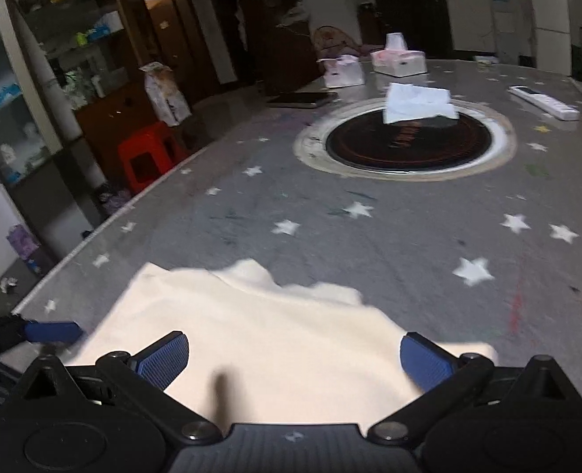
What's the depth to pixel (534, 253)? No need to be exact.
8 in

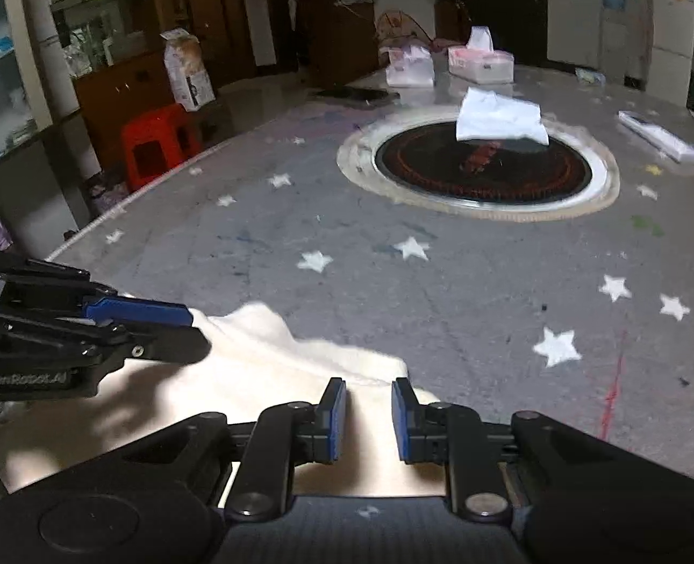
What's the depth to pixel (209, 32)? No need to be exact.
154 in

